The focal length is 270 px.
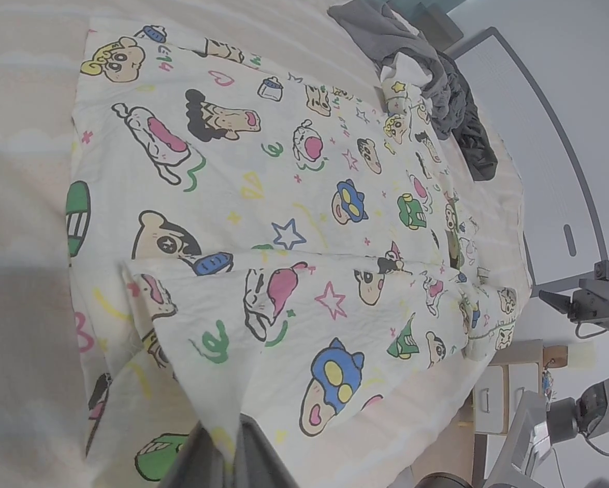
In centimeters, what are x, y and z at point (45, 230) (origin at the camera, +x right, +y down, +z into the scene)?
(-11.8, -1.0, 8.8)

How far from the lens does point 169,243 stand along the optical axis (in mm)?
116

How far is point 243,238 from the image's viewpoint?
0.482 ft

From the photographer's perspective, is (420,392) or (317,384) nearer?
(317,384)

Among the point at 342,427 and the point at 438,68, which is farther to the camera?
the point at 438,68

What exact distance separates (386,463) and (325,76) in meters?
0.422

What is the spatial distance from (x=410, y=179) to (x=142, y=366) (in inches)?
15.15

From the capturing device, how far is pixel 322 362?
0.130 metres

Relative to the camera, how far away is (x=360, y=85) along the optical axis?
395 mm

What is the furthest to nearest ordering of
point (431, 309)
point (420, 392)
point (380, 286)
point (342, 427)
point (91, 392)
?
point (431, 309) → point (420, 392) → point (380, 286) → point (342, 427) → point (91, 392)

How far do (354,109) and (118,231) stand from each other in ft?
1.030

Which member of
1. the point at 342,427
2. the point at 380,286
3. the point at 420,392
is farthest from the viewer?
the point at 420,392

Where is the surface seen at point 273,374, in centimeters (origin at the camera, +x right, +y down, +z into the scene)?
(-1.1, 5.5, 10.7)

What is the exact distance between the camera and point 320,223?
207 mm

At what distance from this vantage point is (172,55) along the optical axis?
0.170m

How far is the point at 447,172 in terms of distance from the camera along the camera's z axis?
462 millimetres

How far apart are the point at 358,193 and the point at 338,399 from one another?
0.190 metres

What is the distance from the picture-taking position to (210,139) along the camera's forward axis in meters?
0.167

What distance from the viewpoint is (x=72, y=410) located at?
0.238ft

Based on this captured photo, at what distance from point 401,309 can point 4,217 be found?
261 millimetres

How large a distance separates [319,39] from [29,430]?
531 millimetres

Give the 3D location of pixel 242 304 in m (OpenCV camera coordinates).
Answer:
(-0.025, 0.025, 0.107)
